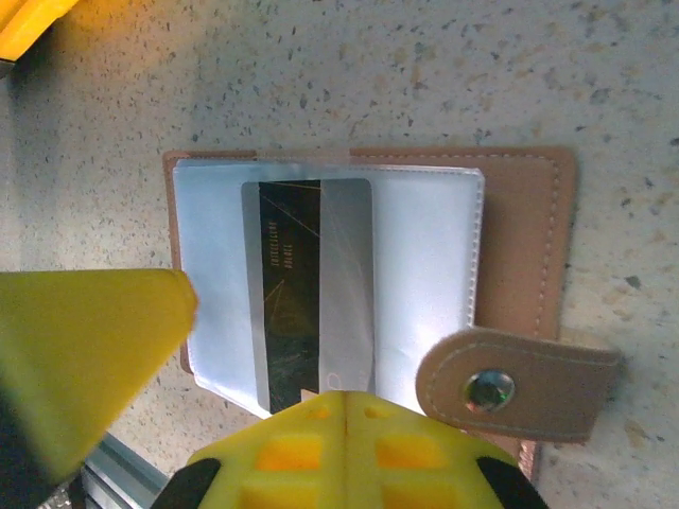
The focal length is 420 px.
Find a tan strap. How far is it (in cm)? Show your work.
Location: (562, 376)
Edges: (416, 375), (608, 389)
Apparent size = √((608 − 416)² + (389 − 375)²) = 193 px
Real size ≈ 4.2 cm
Distance = focal length × real size / apparent size = 420 × 4.2 / 193 = 9.1 cm
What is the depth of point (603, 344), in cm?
9.3
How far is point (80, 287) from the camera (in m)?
0.073
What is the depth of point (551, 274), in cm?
9.6
